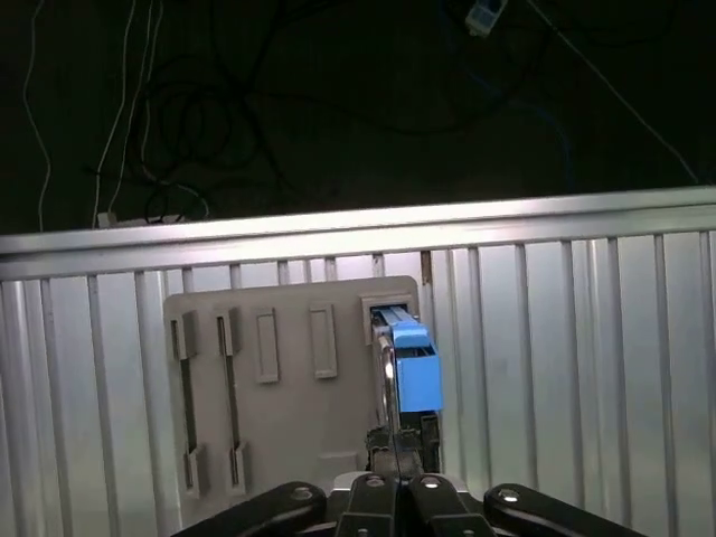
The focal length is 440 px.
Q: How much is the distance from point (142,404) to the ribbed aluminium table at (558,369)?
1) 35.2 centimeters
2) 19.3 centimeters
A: 1
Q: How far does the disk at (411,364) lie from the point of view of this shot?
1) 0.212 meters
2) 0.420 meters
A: 1
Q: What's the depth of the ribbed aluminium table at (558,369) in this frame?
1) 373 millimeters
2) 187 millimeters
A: 1
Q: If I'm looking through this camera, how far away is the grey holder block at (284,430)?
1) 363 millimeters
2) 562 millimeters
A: 1
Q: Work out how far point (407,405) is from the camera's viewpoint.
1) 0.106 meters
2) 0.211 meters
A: 2
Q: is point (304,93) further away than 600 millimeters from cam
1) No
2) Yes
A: 2
